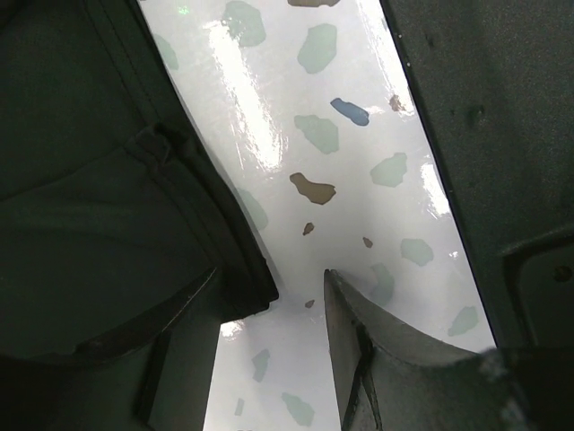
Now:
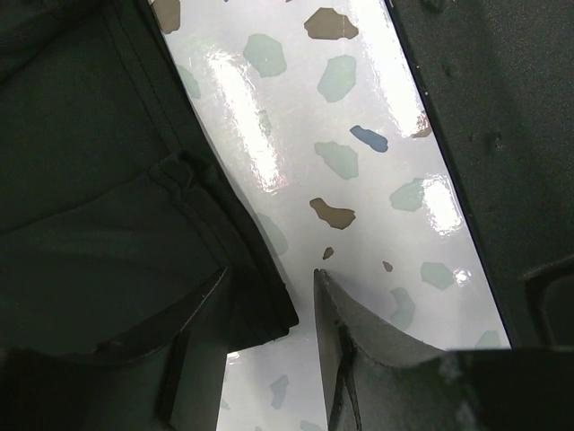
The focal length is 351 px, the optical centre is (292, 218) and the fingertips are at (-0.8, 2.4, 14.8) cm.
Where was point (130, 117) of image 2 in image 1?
[107, 88]
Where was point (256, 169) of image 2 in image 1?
[235, 142]
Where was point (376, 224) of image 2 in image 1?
[356, 200]
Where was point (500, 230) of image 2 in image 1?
[480, 206]
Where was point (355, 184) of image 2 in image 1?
[336, 159]
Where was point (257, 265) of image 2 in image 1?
[237, 242]
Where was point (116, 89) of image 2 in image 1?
[91, 58]
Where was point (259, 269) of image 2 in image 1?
[240, 246]
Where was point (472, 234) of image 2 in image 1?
[452, 211]
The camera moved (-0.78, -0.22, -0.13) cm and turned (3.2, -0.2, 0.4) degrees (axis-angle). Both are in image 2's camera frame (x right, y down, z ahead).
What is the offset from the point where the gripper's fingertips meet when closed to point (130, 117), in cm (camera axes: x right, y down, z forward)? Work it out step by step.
In image 1: (107, 88)
Lens distortion: small
With the camera's turn undone = (107, 88) rotated by (-3.2, 0.2, -0.4) degrees = (111, 111)
Shift in x = 111 - 130 = -19 px
Pixels from centre = 111 - 292 = -181 px
Depth = (focal length * move right - pixels from centre * move ahead) / shift = (351 * (-0.78) - (-181) * (-0.13)) / (-19) = (-273.78 - 23.53) / (-19) = -297.31 / (-19) = 15.6 cm
Right of the camera = (x - centre x) * depth / focal length = (130 - 292) * 15.6 / 351 = -7.2 cm
Down from the camera = (y - centre y) * depth / focal length = (117 - 218) * 15.6 / 351 = -4.5 cm
From the fingertips = (right, down, depth) - fingertips = (-7.2, -4.5, 15.6) - (-0.8, 2.4, 14.8) = (-6.4, -6.9, 0.8) cm
Between the fingers? no
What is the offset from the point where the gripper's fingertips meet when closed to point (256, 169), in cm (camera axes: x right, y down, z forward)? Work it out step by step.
In image 1: (235, 142)
Lens distortion: small
With the camera's turn undone = (235, 142) rotated by (-3.2, 0.2, -0.4) degrees = (236, 163)
Shift in x = 236 - 256 = -20 px
Pixels from centre = 236 - 292 = -56 px
Depth = (focal length * move right - pixels from centre * move ahead) / shift = (351 * (-0.78) - (-56) * (-0.13)) / (-20) = (-273.78 - 7.28) / (-20) = -281.06 / (-20) = 14.1 cm
Right of the camera = (x - centre x) * depth / focal length = (256 - 292) * 14.1 / 351 = -1.4 cm
Down from the camera = (y - centre y) * depth / focal length = (169 - 218) * 14.1 / 351 = -2.0 cm
From the fingertips = (right, down, depth) - fingertips = (-1.4, -2.0, 14.1) - (-0.8, 2.4, 14.8) = (-0.6, -4.4, -0.7) cm
Between the fingers? no
